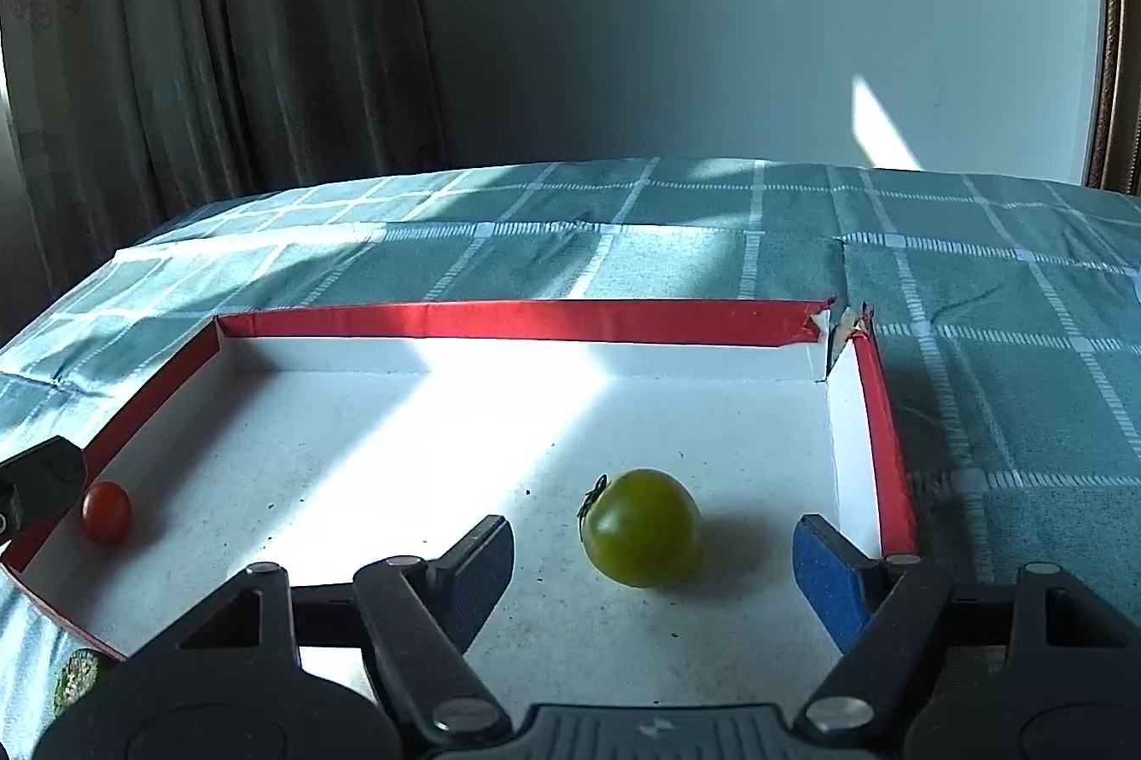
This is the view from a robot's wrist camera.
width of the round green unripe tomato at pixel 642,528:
3.5 centimetres.
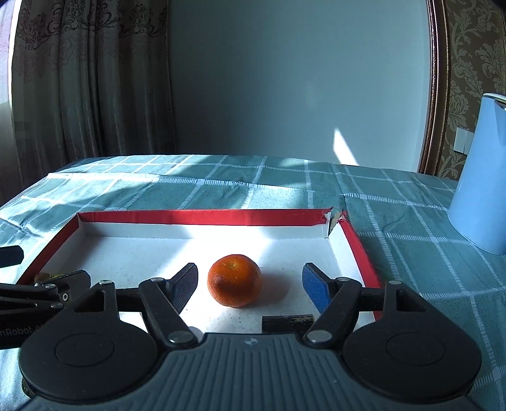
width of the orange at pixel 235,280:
4.3 centimetres.
